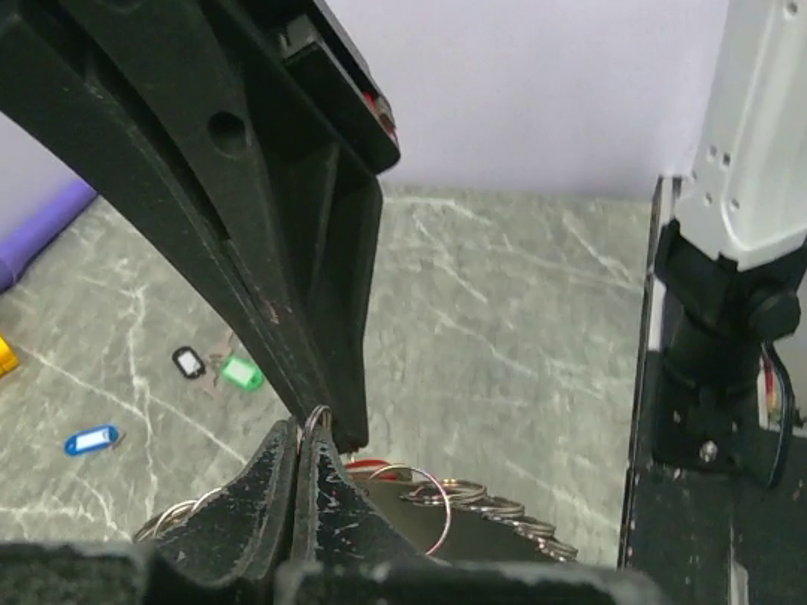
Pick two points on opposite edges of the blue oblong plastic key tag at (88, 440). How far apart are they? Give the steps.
True span: about 4.9 cm
Edges: (65, 447), (118, 432)
Span in pixels = sqrt((118 - 65)^2 + (447 - 432)^2) = 55 px
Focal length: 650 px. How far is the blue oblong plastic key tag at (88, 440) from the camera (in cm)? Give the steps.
Distance from the camera = focal length * true span / span in pixels = 650 * 4.9 / 55 = 57.9 cm
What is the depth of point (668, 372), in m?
0.511
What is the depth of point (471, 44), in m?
0.674
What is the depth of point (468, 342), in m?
0.590
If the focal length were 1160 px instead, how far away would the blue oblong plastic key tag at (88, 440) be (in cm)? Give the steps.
Distance from the camera = focal length * true span / span in pixels = 1160 * 4.9 / 55 = 103.3 cm
